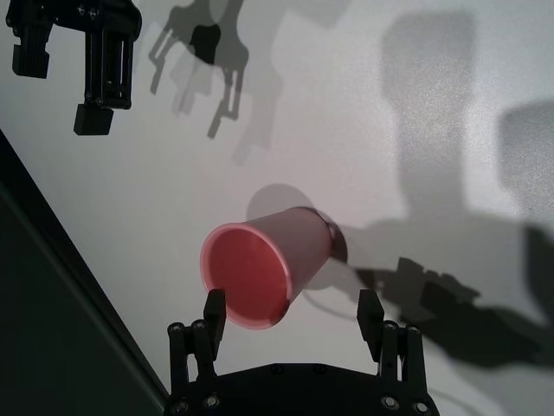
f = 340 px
The cup at pixel x=260, y=269 lies at roughly 254 millimetres from the camera.
The surface at x=119, y=25 lies at roughly 177 millimetres from the camera.
The surface at x=419, y=348 lies at roughly 134 millimetres from the camera.
The surface at x=259, y=257 lies at roughly 259 millimetres from the camera.
The surface at x=453, y=52 lies at roughly 195 millimetres from the camera.
The surface at x=389, y=16 lies at roughly 209 millimetres from the camera.
